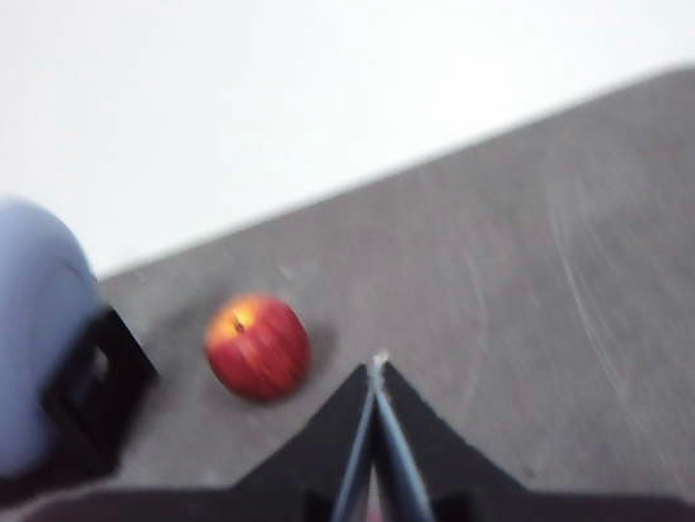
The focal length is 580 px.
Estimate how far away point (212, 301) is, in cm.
63.7
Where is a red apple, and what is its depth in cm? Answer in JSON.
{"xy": [256, 336], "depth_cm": 41.7}
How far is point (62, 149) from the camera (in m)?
0.75
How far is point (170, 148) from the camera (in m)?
0.76
